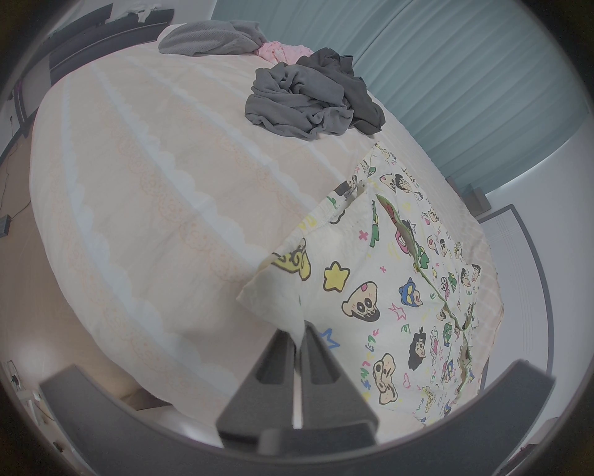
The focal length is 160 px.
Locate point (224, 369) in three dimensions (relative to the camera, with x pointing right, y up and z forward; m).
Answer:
(-0.044, -0.081, 0.077)

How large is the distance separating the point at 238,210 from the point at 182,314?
82 mm

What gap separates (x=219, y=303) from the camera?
90 mm

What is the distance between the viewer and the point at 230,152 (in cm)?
13.5

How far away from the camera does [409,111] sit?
36.09 inches

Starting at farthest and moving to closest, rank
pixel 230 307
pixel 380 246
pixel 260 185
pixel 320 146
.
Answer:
pixel 320 146 → pixel 380 246 → pixel 260 185 → pixel 230 307

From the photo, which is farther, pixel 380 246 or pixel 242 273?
pixel 380 246

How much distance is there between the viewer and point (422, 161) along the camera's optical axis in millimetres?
591

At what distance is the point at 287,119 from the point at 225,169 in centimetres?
10.8

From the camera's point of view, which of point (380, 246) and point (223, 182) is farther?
point (380, 246)

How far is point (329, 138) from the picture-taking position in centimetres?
22.7

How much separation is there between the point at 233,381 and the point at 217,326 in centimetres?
3.8

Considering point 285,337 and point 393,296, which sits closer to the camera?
point 285,337

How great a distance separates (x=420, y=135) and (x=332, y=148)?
1.494m

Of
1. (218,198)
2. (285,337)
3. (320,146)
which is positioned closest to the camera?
(285,337)

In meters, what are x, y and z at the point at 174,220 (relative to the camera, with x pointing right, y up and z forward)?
(-0.083, 0.012, 0.093)

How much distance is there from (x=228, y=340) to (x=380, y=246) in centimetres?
16.2

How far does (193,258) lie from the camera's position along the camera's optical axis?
92mm

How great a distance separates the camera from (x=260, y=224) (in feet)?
0.399

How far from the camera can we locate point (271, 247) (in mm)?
119

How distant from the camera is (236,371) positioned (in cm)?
7.9

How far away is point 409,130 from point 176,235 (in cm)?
169.1

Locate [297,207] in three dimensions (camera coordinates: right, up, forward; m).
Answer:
(0.001, 0.028, 0.145)
